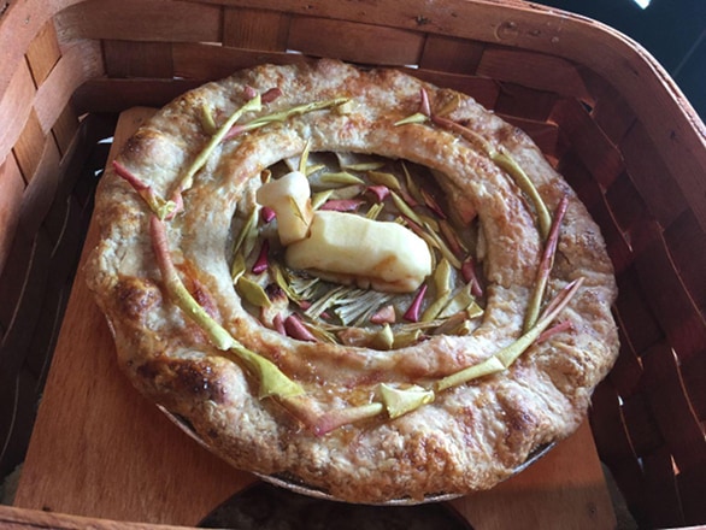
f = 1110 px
- closest to lens, pixel (623, 117) or the apple slice at (362, 253): the apple slice at (362, 253)
- estimated 3D distance, the pie at (354, 280) to pixel (623, 117): 0.195 m
- the pie at (354, 280) camera depth: 0.557 m
- pixel (230, 106) distance from lens: 0.593 m
